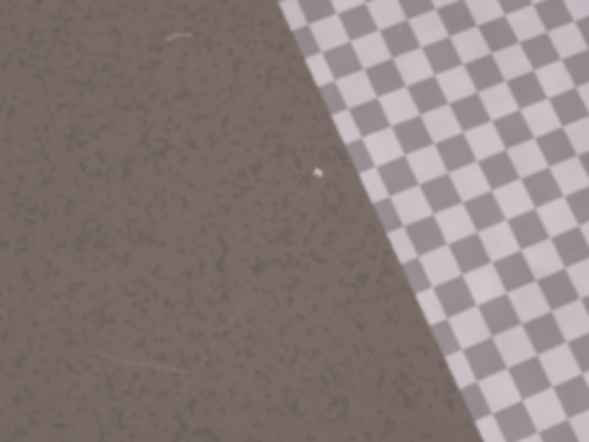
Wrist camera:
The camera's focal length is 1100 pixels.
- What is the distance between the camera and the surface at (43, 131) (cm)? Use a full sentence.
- The distance between the lens and the surface at (43, 131) is 22.7 cm.
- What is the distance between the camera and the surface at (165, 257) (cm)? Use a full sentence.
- The distance between the lens and the surface at (165, 257) is 22.5 cm.
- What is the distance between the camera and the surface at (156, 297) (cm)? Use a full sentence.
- The distance between the lens and the surface at (156, 297) is 22.3 cm.
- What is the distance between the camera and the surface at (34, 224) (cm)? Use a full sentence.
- The distance between the lens and the surface at (34, 224) is 22.2 cm.
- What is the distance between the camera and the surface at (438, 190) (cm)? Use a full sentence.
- The distance between the lens and the surface at (438, 190) is 104.3 cm.
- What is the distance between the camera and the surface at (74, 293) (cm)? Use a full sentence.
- The distance between the lens and the surface at (74, 293) is 22.0 cm.
